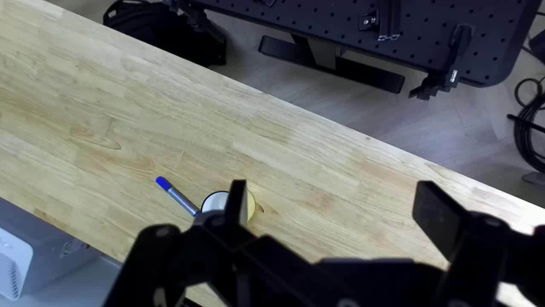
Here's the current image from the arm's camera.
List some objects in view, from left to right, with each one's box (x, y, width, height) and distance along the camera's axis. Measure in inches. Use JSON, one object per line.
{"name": "black backpack", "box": [103, 0, 124, 67], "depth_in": 39.6}
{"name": "blue marker", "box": [155, 176, 44, 41], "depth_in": 27.9}
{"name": "black perforated table", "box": [185, 0, 356, 87], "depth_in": 19.7}
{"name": "black cable", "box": [508, 77, 37, 96], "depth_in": 46.3}

